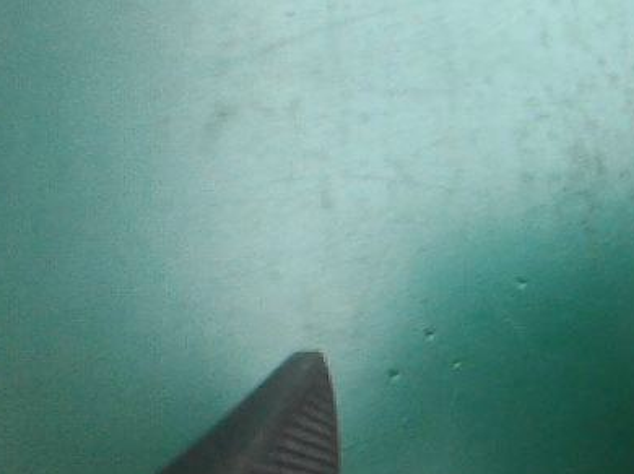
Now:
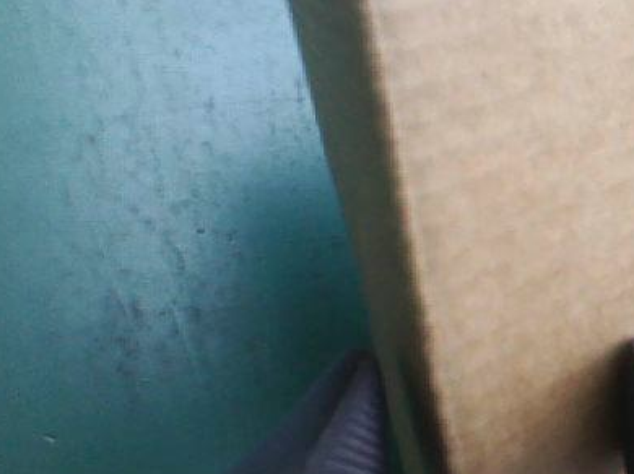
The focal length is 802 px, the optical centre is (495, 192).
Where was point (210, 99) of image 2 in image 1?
out of view
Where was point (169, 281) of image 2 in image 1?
[630, 142]
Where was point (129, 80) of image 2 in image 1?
out of view
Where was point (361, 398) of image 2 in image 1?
on the gripper
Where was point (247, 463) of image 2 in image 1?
on the gripper
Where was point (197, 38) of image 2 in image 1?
out of view
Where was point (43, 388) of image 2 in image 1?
[517, 227]
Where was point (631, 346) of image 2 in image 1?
on the gripper
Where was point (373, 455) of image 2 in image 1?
on the gripper
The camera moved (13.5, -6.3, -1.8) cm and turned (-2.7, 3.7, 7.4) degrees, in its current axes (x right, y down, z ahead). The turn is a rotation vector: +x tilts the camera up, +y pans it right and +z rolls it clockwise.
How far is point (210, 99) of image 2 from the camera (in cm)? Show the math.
Same point in image 1: out of view, so can't triangulate
Depth ~ 29.7 cm
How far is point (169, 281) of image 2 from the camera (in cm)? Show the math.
Same point in image 1: (630, 142)
Lens distortion: small
Corrected for the turn = (630, 142) rotated by (2.7, -3.7, -7.4) degrees = (568, 91)
Parallax in x = 568 - 169 = 399 px
Pixels from centre = 568 - 495 = 73 px
Depth = (focal length * move right - pixels from centre * move ahead) / parallax = (802 * 13.5 - 73 * (-1.8)) / 399 = (10827 - (-131.4)) / 399 = 10958.4 / 399 = 27.5 cm
